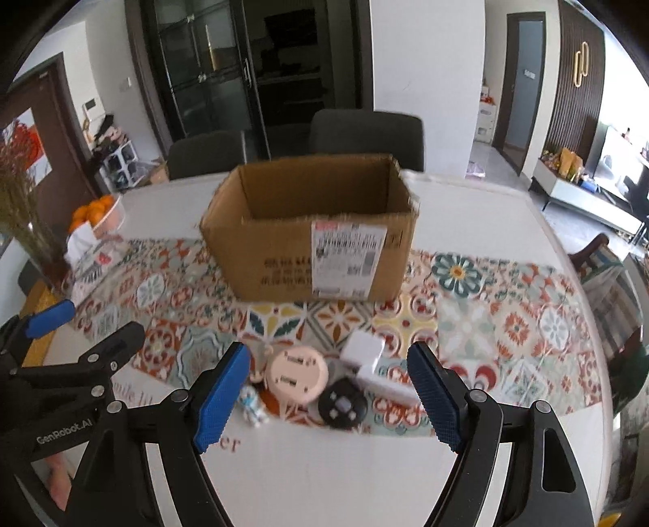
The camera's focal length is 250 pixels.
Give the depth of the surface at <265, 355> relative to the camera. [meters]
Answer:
0.311 m.
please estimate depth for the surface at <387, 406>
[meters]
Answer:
0.259 m.
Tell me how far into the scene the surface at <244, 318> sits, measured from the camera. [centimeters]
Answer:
35.0 cm.
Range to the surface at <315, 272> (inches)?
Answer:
11.4 in.
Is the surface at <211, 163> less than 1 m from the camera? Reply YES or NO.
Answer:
YES.
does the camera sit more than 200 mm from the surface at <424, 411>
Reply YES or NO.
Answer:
YES.
